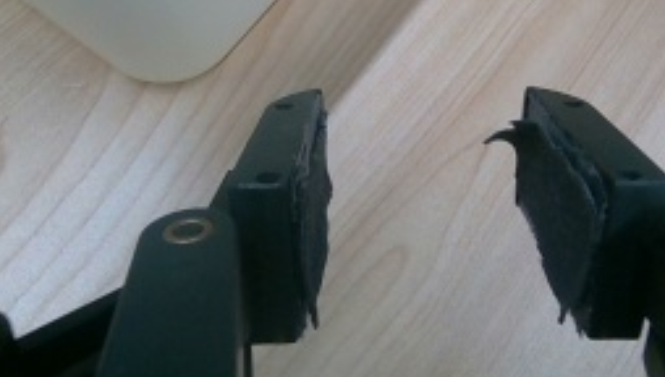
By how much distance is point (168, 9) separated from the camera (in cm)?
15.2

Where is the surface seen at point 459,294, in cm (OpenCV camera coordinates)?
(4.0, 3.3, 17.8)

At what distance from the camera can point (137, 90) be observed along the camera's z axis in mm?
201

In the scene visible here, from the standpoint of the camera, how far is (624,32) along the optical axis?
199 millimetres

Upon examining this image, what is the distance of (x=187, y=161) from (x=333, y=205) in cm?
5.1

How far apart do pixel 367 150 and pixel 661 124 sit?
0.342 feet

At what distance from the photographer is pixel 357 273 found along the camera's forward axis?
18.1 centimetres

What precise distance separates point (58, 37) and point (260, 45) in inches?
2.80

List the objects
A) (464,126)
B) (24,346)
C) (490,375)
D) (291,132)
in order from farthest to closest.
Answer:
(464,126) > (490,375) > (291,132) > (24,346)

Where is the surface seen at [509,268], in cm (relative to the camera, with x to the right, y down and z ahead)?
(5.7, 2.5, 17.9)

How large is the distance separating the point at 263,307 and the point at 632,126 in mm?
160

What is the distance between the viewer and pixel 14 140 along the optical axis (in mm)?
198

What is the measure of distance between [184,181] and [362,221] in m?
0.060

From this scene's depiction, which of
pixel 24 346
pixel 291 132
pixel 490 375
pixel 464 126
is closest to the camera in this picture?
pixel 24 346

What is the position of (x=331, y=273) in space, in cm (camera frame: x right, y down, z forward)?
(0.0, 2.6, 18.2)

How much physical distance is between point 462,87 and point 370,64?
0.034m

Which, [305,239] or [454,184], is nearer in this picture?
[305,239]

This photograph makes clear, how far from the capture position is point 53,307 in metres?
0.183

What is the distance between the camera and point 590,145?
0.271 ft

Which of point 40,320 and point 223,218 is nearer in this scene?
point 223,218

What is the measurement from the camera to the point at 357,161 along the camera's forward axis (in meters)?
0.190

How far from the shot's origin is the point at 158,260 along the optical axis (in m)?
0.072

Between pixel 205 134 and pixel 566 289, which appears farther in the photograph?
pixel 205 134
